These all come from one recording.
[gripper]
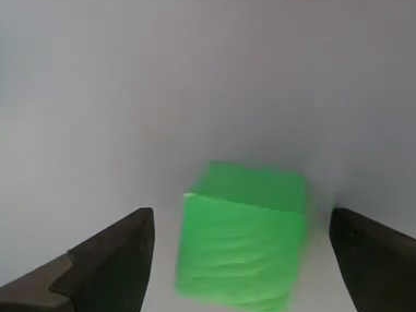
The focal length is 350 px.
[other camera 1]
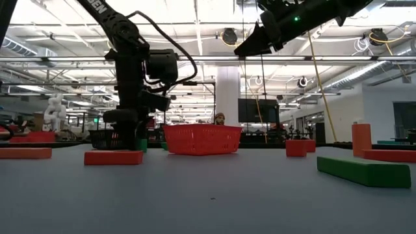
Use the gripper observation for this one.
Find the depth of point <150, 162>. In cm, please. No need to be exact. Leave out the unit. 12
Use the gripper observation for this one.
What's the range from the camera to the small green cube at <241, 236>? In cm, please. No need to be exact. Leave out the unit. 8
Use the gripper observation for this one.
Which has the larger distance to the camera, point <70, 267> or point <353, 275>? point <353, 275>
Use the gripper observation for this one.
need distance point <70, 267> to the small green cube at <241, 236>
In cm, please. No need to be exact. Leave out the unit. 4
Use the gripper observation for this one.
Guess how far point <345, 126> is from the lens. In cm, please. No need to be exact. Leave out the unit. 10
